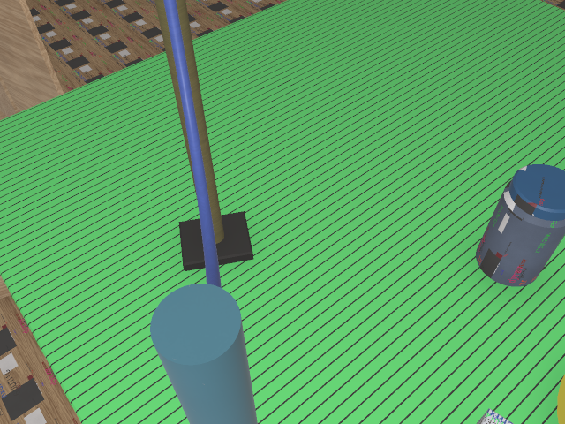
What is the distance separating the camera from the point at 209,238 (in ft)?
1.133

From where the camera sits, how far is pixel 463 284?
1.821 feet

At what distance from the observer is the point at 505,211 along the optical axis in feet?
1.619

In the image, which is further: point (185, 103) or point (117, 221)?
point (117, 221)

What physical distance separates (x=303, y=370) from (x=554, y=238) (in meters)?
0.271

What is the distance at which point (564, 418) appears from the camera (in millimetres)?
442

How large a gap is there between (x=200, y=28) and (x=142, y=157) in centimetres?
218.7

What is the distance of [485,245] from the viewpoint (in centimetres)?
54.1

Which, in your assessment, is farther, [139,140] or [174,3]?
[139,140]

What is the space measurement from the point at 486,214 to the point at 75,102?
610 mm

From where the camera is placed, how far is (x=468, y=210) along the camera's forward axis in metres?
0.624

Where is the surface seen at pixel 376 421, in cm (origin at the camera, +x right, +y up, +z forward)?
(8.5, -19.0, 46.2)

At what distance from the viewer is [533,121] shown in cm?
73.1

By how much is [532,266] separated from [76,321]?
1.555ft

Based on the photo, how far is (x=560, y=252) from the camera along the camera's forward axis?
0.581 meters

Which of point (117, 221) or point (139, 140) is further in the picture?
point (139, 140)

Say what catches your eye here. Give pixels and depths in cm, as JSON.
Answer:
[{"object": "jar", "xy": [524, 226], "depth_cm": 47.9}]

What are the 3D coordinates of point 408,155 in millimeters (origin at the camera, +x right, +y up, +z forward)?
(170, 76, 689)
